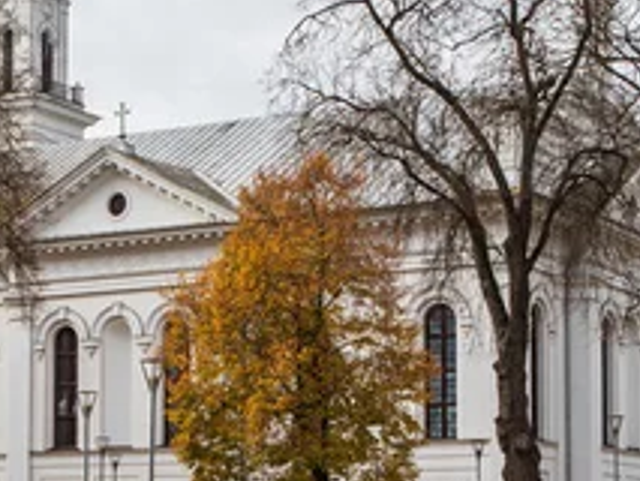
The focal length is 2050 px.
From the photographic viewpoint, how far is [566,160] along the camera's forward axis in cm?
3912

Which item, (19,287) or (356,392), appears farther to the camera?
(19,287)

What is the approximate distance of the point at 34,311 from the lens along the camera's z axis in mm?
60541

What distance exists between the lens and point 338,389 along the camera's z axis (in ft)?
130

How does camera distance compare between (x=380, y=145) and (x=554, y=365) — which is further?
(x=554, y=365)

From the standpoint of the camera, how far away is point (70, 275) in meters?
60.2

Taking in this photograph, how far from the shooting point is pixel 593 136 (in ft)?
134

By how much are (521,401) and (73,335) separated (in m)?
24.5

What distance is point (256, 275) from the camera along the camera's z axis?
40341 millimetres

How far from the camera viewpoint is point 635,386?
61520mm

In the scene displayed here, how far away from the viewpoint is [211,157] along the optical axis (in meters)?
62.5

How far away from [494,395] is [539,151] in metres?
12.9

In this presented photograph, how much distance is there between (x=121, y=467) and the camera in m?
58.5

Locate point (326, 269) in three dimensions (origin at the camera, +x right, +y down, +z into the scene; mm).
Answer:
(114, 566, 40768)

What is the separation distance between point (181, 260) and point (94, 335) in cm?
365

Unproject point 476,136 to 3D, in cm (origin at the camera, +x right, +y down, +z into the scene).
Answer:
(288, -192, 3849)

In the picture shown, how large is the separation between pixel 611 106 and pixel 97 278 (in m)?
24.0

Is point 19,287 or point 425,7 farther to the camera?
point 19,287

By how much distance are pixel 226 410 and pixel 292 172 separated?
8.66m

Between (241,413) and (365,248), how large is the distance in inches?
184

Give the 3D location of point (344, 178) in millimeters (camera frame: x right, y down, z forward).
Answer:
(496, -1290, 43294)
